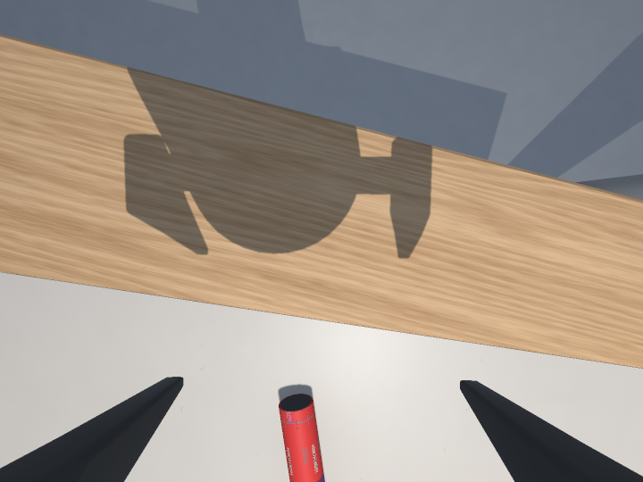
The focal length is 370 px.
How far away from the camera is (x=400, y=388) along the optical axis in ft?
0.763

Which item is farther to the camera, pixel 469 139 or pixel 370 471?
pixel 469 139

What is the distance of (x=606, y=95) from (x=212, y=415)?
4.333ft

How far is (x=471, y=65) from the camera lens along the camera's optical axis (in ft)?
3.497

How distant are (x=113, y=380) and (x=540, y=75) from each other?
4.116ft

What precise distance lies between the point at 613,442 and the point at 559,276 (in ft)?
0.364

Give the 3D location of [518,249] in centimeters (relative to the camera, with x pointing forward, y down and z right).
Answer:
(22.5, 0.5, 11.9)

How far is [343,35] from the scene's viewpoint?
3.500 feet

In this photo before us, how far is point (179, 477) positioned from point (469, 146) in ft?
3.540

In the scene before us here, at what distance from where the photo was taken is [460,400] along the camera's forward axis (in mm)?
232

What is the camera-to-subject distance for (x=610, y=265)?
22.5 cm

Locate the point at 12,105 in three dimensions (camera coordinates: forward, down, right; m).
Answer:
(0.225, -0.082, -0.186)

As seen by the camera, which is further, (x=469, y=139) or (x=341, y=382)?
(x=469, y=139)

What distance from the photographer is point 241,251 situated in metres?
0.229

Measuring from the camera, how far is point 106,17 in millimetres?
1076

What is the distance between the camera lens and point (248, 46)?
1.075 m

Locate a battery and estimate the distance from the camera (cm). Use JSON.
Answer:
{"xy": [301, 438], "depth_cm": 21.5}
